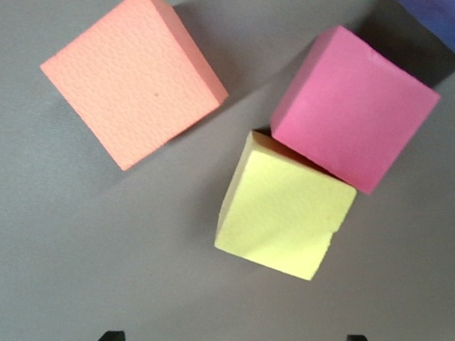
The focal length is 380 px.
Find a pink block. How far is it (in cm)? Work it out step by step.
Pixel: (349, 112)
Endpoints: (313, 160), (385, 59)
Span in the image = √((385 - 313)² + (160 - 59)²) = 124 px
Physical span ≈ 5.7 cm
Depth = focal length × physical span / span in the image = 380 × 5.7 / 124 = 17.5 cm
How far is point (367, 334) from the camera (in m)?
0.304
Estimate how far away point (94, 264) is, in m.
0.275
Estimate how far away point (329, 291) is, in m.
0.288
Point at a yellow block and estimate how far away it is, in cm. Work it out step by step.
Pixel: (282, 211)
Endpoints: (260, 263), (304, 159)
Span in the image = √((304 - 260)² + (263 - 159)²) = 113 px
Physical span ≈ 6.1 cm
Depth = focal length × physical span / span in the image = 380 × 6.1 / 113 = 20.5 cm
